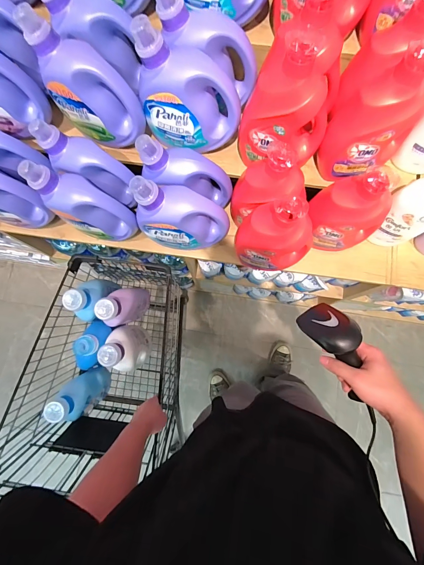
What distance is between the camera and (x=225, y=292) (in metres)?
1.50

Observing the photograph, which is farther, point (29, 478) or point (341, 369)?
point (29, 478)

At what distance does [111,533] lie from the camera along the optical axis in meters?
0.27

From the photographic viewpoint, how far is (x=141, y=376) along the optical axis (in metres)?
1.18

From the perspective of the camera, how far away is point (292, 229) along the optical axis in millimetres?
634

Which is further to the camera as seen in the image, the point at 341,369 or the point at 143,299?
the point at 143,299

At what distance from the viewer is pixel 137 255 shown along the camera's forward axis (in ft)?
3.72

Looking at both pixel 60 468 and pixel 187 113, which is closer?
pixel 187 113

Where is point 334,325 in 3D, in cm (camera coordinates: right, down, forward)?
(19.2, 6.7, 46.7)

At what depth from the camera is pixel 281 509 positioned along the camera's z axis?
0.947 feet

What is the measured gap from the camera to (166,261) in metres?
1.06

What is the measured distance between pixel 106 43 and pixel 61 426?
1104 mm

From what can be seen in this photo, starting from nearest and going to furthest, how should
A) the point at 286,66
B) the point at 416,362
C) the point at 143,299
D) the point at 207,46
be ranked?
the point at 286,66 < the point at 207,46 < the point at 143,299 < the point at 416,362

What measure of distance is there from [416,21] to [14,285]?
2.09 m

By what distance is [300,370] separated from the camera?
5.363ft

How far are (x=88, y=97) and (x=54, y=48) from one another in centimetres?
10.2

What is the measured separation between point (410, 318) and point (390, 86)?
1336 millimetres

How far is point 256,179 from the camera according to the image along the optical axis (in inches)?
26.83

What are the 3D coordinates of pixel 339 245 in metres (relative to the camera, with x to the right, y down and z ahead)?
(0.359, -0.103, 0.834)

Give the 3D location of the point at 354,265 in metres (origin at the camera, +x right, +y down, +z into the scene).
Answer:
(0.422, -0.049, 0.877)

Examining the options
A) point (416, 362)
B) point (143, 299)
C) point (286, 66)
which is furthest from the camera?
point (416, 362)

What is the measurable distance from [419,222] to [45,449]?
46.71 inches

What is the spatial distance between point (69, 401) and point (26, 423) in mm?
137
